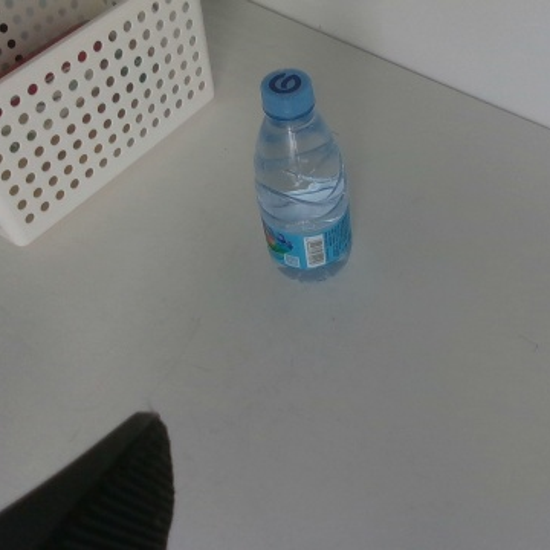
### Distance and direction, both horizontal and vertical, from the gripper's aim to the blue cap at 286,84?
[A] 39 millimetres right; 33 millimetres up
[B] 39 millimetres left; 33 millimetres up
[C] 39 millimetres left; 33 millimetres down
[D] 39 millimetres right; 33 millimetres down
[B]

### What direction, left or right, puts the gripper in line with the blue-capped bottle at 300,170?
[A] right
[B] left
[B]

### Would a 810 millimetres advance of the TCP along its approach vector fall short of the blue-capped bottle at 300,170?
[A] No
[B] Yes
[A]

